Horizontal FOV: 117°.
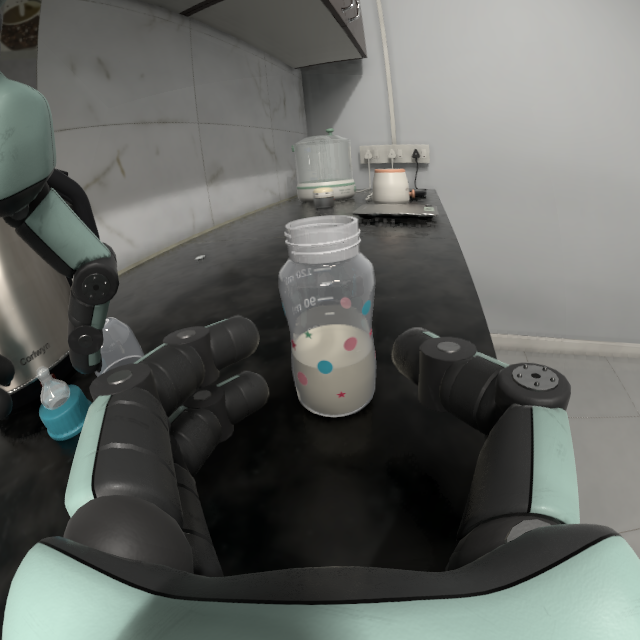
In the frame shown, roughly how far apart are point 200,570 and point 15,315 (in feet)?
0.831

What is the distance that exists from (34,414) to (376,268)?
0.410 metres

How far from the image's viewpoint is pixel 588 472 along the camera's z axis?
0.798 metres

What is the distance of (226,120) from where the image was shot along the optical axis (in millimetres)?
777

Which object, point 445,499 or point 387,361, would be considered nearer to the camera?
point 445,499

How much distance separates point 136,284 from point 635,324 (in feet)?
7.625

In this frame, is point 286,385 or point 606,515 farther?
point 606,515

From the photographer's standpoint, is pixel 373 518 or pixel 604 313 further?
pixel 604 313

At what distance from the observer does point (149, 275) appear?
19.09 inches

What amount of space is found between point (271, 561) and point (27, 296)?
0.264 m

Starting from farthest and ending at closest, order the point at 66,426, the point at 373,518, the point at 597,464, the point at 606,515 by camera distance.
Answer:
the point at 597,464 > the point at 606,515 > the point at 66,426 > the point at 373,518

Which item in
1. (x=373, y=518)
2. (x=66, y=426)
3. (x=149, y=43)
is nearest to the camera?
(x=373, y=518)

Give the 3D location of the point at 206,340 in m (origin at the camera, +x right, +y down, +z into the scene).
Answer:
(-0.047, 0.008, 0.123)

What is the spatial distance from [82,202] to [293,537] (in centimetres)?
36.6

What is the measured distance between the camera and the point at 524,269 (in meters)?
1.349

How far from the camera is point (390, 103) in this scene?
3.845ft

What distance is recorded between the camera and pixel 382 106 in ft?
3.941

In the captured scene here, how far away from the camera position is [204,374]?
120mm

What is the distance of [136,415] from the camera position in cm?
6.7

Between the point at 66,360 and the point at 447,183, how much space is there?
1516mm

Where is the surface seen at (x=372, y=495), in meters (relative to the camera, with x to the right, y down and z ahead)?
(0.024, 0.082, 0.129)

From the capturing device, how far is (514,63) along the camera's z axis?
0.882 meters

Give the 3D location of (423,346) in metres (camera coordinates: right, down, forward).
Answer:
(0.043, 0.011, 0.124)
